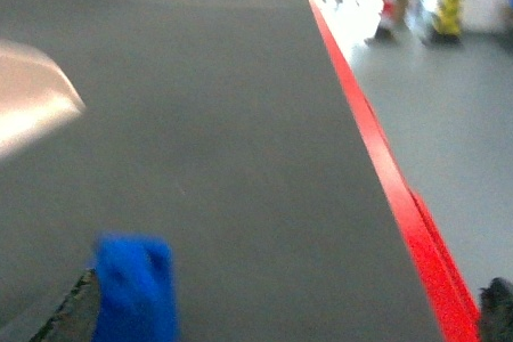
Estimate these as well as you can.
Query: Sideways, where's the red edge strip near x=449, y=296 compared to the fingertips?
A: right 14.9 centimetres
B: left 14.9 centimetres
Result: A
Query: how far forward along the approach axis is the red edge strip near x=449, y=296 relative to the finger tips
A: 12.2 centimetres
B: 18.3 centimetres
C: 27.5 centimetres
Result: B
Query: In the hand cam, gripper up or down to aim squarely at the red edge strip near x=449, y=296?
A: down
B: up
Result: A
